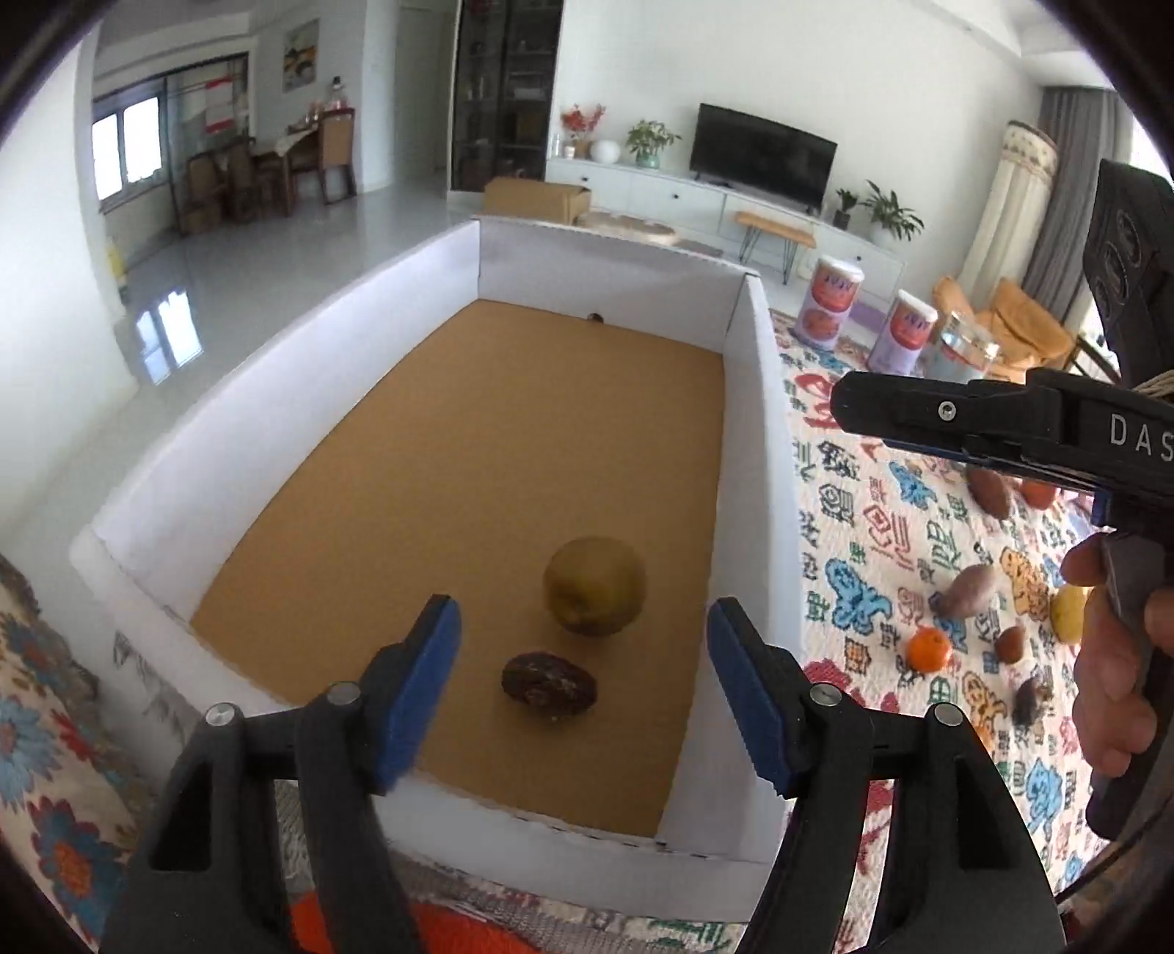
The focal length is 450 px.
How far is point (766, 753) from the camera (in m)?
0.066
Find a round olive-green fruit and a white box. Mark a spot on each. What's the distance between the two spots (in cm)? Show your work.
Round olive-green fruit: pixel (595, 585), depth ≈ 19.0 cm
White box: pixel (764, 470), depth ≈ 20.0 cm
Offset across the image ≈ 9.4 cm
Depth offset = 20.0 − 19.0 = 1.0 cm
Straight-line distance = √(offset across the image² + depth offset²) = √(9.4² + 1.0²) = 9.5 cm
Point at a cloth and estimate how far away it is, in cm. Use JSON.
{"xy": [881, 588], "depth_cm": 27.4}
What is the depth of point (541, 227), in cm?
41.1
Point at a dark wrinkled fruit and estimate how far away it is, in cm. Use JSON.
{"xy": [549, 681], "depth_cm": 17.8}
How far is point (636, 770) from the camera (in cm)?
18.2
